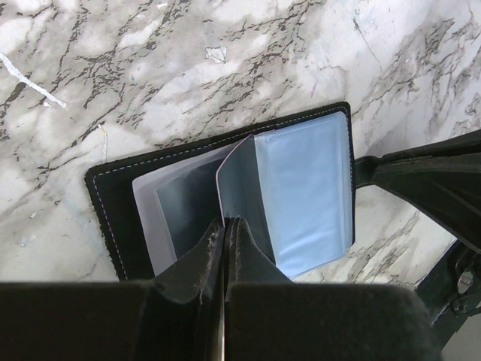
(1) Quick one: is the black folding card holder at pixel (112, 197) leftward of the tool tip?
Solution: Yes.
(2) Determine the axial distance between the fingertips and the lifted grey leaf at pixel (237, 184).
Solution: Approx. 3.0 centimeters.
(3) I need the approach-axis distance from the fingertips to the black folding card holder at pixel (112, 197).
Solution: Approx. 0.7 centimeters.
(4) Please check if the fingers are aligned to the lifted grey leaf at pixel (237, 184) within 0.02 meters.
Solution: Yes.
